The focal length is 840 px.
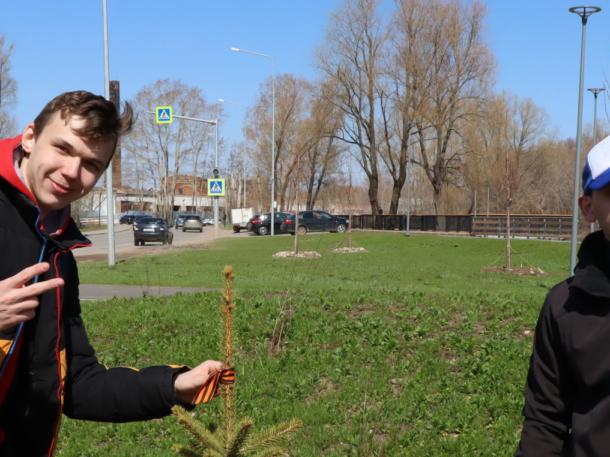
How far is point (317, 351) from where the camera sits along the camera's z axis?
6.64 m

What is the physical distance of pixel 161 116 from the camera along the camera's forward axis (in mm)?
24887

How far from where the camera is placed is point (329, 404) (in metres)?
5.89

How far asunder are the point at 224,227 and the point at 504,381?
71019 millimetres

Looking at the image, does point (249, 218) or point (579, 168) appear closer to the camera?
point (579, 168)

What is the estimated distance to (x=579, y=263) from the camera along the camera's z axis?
8.50ft

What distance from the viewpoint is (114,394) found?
2.45 metres

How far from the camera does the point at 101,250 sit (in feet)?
102

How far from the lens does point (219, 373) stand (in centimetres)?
236

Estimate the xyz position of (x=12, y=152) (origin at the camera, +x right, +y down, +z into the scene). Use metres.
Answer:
(-0.80, -0.21, 2.26)

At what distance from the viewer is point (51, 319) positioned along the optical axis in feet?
7.29

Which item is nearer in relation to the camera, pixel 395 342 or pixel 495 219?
pixel 395 342

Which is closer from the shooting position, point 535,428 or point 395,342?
point 535,428

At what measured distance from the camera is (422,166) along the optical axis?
56.0 m

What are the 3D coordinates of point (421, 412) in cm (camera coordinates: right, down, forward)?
(79, 126, 573)

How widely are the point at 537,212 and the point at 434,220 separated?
1409 centimetres

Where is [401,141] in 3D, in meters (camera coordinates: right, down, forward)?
(6.06, -5.45, 54.89)

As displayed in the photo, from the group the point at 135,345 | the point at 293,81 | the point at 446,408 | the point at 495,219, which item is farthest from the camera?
the point at 293,81

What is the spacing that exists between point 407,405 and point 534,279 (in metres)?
13.3

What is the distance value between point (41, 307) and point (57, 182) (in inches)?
13.4

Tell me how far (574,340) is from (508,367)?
12.7ft

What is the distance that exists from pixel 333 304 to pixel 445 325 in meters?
1.14

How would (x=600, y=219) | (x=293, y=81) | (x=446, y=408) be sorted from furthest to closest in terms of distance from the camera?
(x=293, y=81) → (x=446, y=408) → (x=600, y=219)
